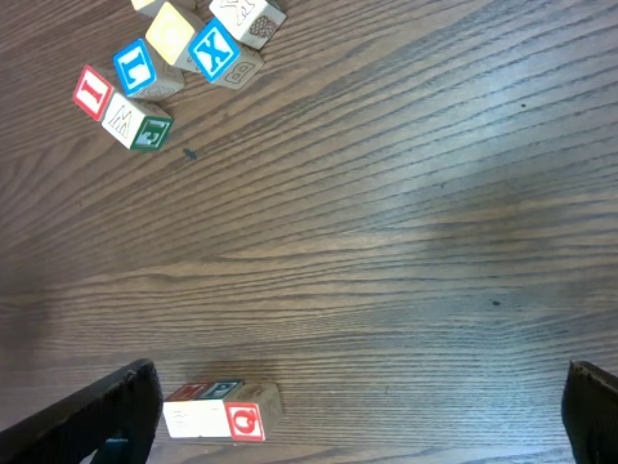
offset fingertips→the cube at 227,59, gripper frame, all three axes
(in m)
left: 0.085 m, up: 0.060 m, forward: 0.212 m
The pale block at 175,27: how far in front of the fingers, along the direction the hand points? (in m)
0.229 m
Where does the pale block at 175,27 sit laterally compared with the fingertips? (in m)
left: 0.122 m
